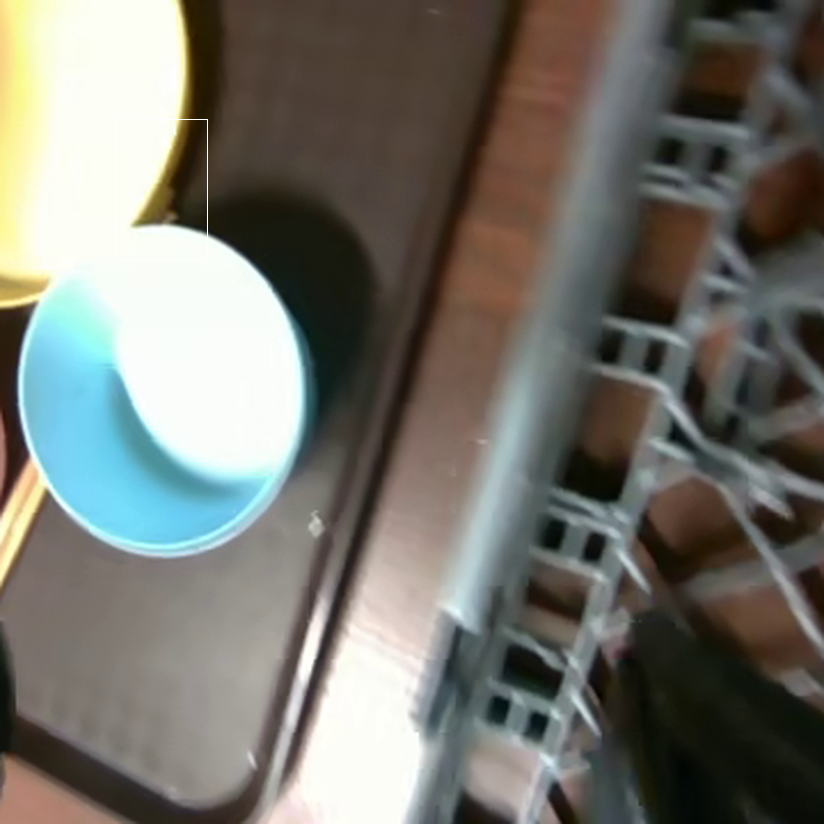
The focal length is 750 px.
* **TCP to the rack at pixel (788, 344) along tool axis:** 14 cm
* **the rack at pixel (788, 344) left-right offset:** Right: 15 cm
